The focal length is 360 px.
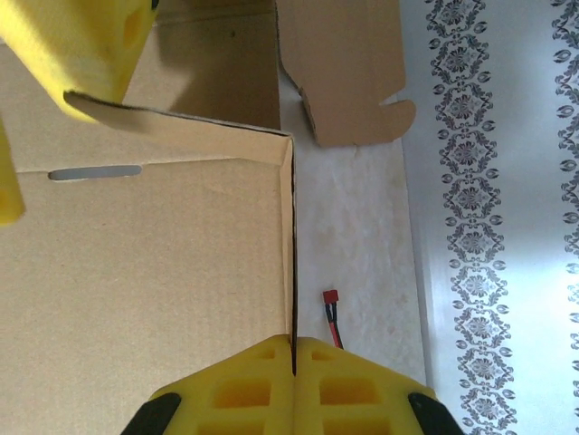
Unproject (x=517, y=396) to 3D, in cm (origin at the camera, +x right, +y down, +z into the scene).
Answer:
(30.2, 23.3, 46.8)

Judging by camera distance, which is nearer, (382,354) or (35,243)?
(35,243)

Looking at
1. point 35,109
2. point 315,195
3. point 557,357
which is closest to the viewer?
point 35,109

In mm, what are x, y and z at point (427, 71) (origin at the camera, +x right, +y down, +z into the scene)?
(187, -203, 479)

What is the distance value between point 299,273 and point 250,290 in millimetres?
190

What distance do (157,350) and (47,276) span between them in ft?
0.17

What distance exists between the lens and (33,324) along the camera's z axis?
13.9cm

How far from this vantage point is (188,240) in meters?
0.14

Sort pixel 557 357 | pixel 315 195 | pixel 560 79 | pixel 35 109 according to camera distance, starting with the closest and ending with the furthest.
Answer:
pixel 35 109, pixel 315 195, pixel 560 79, pixel 557 357

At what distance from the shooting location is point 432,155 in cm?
49.2

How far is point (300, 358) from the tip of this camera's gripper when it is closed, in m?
0.02

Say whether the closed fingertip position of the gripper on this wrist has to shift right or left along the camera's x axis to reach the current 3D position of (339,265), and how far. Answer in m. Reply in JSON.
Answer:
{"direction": "right", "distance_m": 0.051}

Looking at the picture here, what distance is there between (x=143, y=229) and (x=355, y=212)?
285 mm

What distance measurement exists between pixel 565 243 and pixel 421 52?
30.1cm

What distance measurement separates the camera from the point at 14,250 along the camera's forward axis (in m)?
0.14

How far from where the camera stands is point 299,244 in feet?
1.06

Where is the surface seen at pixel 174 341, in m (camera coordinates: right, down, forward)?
(-0.045, 0.046, 0.138)

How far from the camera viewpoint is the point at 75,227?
0.446ft

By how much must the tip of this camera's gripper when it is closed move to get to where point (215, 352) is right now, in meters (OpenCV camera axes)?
(-0.029, 0.015, 0.042)

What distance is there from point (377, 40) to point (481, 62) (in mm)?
134

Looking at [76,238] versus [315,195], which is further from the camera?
[315,195]

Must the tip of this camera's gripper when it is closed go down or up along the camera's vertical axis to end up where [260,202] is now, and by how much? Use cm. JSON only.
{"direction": "up", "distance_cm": 4.2}

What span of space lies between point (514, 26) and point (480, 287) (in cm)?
32.3

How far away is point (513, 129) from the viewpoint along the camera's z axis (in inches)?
16.75

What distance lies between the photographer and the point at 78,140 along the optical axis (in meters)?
0.13

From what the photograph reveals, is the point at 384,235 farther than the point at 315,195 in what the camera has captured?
Yes

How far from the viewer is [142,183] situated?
13.7cm
